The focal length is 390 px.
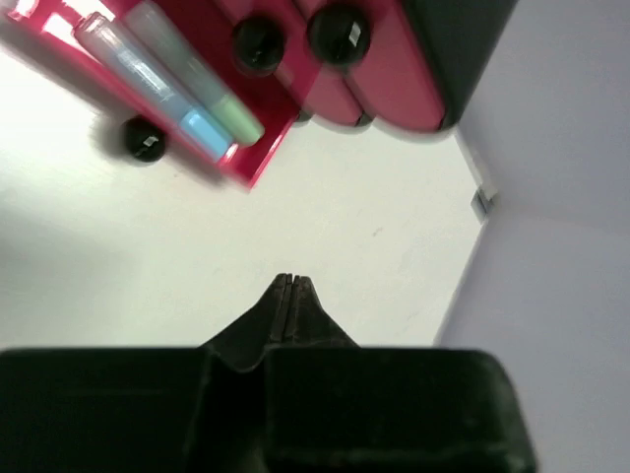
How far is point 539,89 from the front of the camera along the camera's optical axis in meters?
0.47

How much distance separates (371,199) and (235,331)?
0.43 metres

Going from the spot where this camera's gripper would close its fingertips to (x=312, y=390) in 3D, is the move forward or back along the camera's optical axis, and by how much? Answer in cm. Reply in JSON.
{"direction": "back", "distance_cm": 11.8}

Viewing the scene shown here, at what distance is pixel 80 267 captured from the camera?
0.27 m

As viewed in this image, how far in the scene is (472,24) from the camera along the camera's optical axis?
189 millimetres

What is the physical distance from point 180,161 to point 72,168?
0.08 m

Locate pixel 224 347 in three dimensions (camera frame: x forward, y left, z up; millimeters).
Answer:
(79, 17, -22)

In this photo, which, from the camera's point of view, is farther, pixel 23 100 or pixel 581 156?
pixel 581 156

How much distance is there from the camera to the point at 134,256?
0.29 meters

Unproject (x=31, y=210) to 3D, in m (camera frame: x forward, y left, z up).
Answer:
(0.237, 0.171, 0.019)

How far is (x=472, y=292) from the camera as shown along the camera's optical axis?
852mm

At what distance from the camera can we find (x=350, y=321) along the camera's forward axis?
545mm

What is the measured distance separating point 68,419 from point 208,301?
1.099 ft

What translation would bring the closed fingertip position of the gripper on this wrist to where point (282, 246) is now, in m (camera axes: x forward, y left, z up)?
(0.256, 0.021, 0.010)

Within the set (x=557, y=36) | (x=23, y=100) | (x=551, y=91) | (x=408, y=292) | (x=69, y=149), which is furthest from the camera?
(x=408, y=292)

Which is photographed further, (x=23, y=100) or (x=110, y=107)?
(x=110, y=107)

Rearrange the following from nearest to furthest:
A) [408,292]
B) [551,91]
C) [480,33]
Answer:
[480,33] → [551,91] → [408,292]

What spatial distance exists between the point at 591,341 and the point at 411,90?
0.74m

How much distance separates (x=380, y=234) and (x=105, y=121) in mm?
375

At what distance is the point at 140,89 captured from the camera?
0.24 metres

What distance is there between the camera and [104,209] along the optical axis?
0.879ft

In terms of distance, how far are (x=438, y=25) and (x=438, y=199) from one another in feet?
1.63

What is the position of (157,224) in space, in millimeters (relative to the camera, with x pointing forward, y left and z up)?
(300, 116, 13)

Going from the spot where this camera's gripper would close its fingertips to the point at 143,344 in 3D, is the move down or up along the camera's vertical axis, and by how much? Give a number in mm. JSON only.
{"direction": "down", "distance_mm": 68}

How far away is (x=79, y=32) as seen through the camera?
22.2 cm

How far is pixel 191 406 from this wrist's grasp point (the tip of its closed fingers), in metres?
0.11
